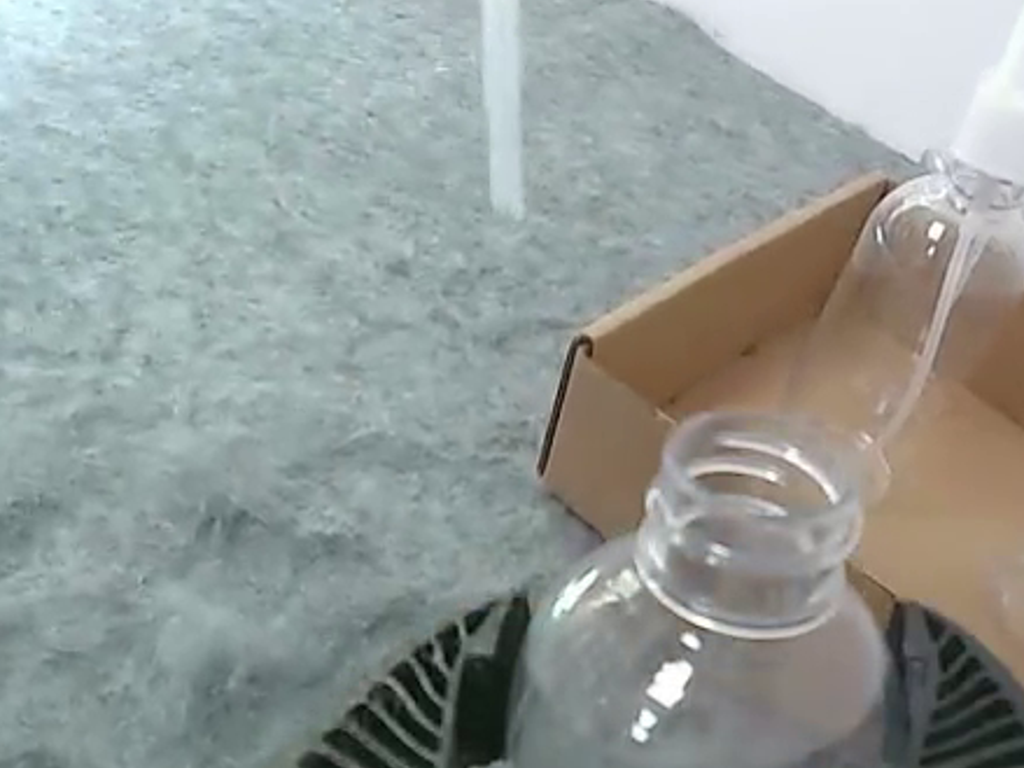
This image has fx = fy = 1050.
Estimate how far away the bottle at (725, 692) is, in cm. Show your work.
True size ≈ 4.0 cm
Opposite edges: (516, 692), (885, 692)
Apparent size = 885 - 516 = 369 px
Distance from the camera = focal length * true size / apparent size = 1050 * 4.0 / 369 = 11.4 cm
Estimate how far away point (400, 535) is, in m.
0.26
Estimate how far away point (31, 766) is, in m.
0.21
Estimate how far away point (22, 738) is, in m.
0.21
